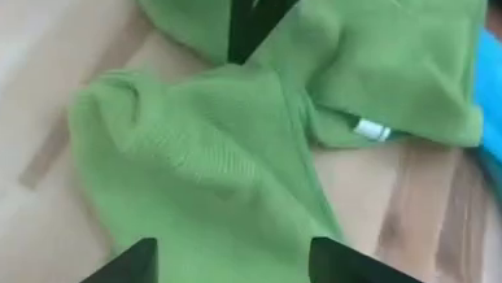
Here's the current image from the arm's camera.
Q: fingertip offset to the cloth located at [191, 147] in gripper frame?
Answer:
12 millimetres left, 3 millimetres up, 85 millimetres forward
